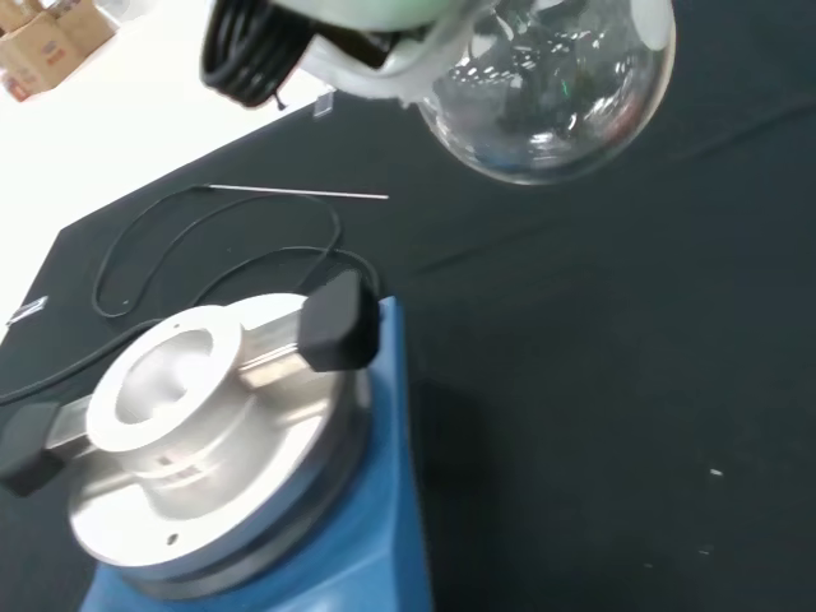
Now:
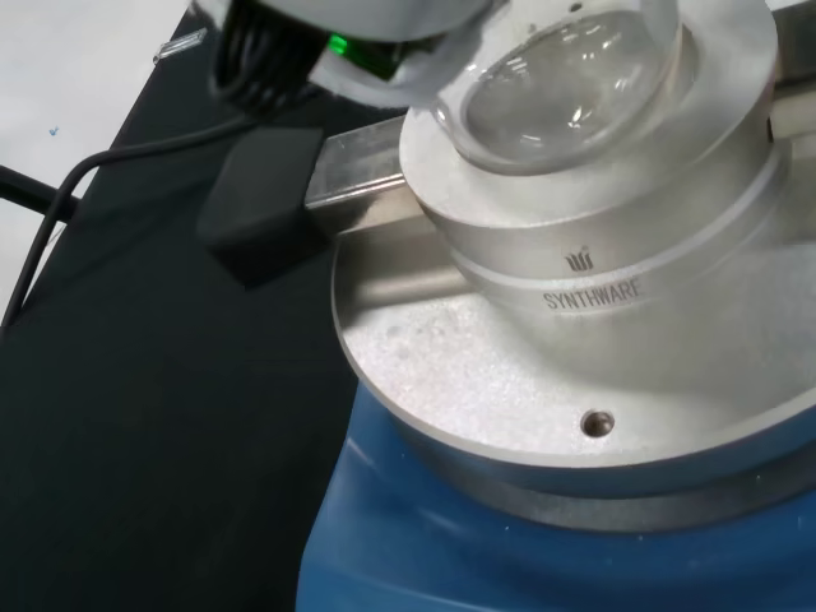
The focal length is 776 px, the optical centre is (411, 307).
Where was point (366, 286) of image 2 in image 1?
[87, 486]
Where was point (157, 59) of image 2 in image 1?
[9, 323]
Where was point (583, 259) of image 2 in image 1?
[165, 460]
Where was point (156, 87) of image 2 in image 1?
[5, 348]
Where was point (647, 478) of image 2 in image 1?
[198, 561]
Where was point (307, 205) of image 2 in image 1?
[47, 447]
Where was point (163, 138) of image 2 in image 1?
[11, 388]
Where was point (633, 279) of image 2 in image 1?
[192, 465]
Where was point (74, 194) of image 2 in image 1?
out of view
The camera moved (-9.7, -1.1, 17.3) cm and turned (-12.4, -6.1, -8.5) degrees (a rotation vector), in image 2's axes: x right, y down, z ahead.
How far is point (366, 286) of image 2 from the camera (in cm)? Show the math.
Match in image 1: (87, 486)
Lens distortion: small
Without the rotation = (87, 486) rotated by (12.4, 6.1, 8.5) degrees = (176, 271)
Disparity in x = 176 - 366 = -190 px
Pixels from centre = 176 - 411 = -235 px
Depth = (focal length * move right - pixels from centre * move ahead) / disparity = (776 * (-9.7) - (-235) * 17.3) / (-190) = (-7527.2 - (-4065.5)) / (-190) = -3461.7 / (-190) = 18.2 cm
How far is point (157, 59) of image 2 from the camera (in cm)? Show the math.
Match in image 1: (9, 323)
Lens distortion: small
Without the rotation = (9, 323) rotated by (12.4, 6.1, 8.5) degrees = (114, 104)
Disparity in y = 104 - 59 = 45 px
Pixels from centre = 104 - 307 = -203 px
Depth = (focal length * move down - pixels from centre * move ahead) / disparity = (776 * (-1.1) - (-203) * 17.3) / 45 = (-853.6 - (-3511.9)) / 45 = 2658.3 / 45 = 59.1 cm
